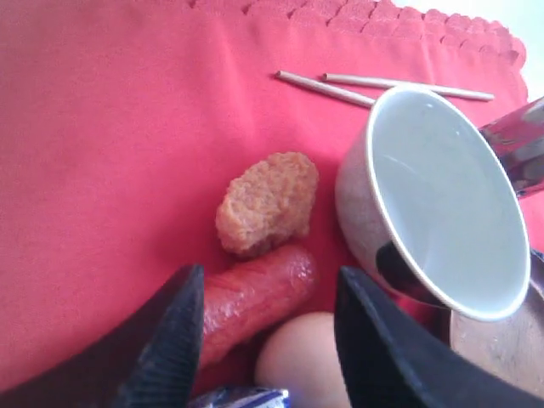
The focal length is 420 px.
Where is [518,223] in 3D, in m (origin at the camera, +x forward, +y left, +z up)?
(0.249, -0.146, -0.023)

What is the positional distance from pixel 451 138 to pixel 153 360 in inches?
9.19

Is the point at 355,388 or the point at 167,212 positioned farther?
the point at 167,212

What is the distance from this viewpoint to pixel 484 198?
0.260 metres

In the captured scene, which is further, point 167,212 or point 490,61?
point 490,61

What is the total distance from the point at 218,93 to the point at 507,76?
1.249 ft

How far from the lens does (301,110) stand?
0.837ft

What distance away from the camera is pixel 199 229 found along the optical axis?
0.613ft

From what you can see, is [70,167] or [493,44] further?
[493,44]

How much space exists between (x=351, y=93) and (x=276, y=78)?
2.32 inches

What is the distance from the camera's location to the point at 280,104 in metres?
0.246

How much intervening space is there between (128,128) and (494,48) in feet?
1.367

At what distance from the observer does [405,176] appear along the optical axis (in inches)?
10.56

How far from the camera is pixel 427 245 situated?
261 millimetres

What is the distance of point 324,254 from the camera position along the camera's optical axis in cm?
22.1

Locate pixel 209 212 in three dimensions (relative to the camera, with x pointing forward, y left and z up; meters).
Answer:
(0.192, 0.028, -0.013)

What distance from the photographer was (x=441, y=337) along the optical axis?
9.47 inches
